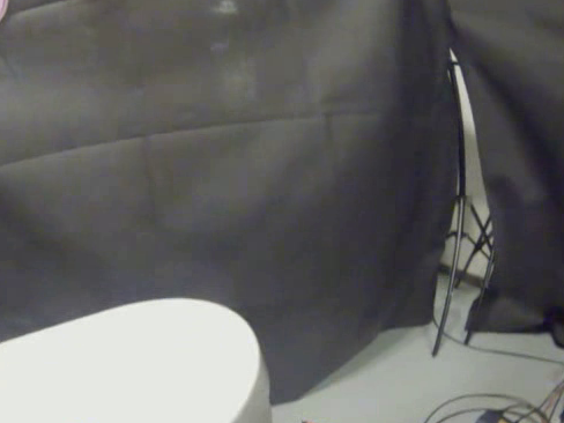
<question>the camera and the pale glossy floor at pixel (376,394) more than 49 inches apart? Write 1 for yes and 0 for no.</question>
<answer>0</answer>
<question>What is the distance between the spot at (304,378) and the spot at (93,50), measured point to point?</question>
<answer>34.3 inches</answer>
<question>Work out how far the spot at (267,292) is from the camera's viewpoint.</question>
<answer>28.0 inches</answer>
